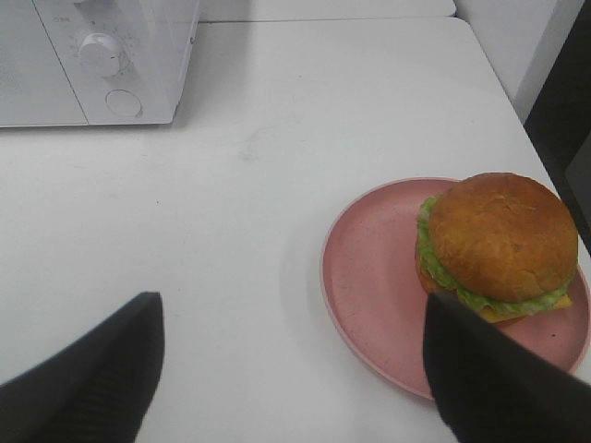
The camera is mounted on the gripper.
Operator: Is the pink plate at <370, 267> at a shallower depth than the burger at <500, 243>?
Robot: no
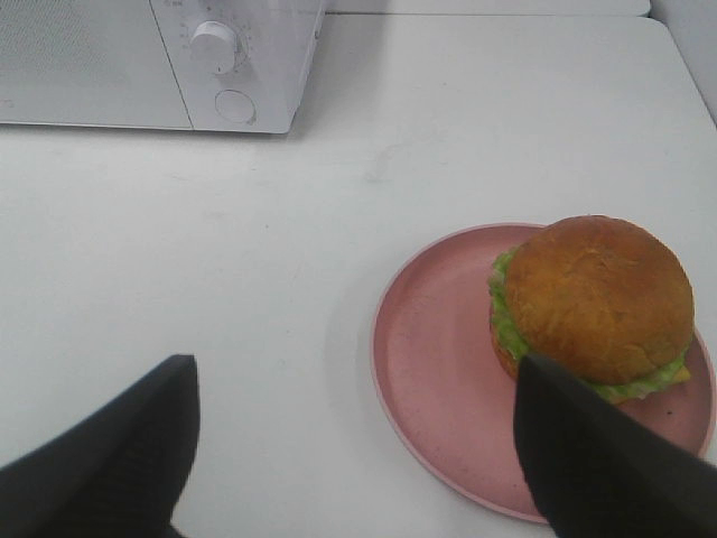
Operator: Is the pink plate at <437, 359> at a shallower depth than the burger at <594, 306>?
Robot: no
